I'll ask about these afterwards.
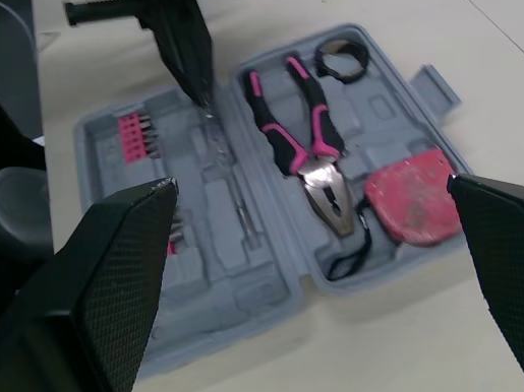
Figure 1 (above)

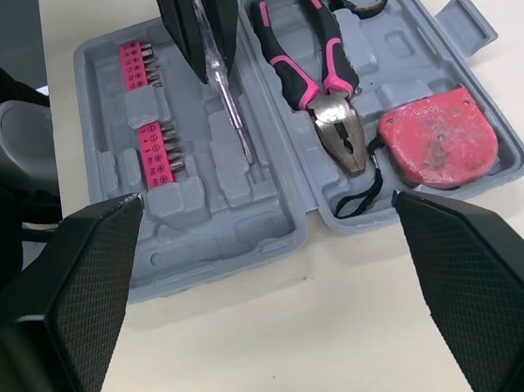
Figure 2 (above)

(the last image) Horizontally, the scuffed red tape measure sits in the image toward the right.
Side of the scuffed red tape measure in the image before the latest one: right.
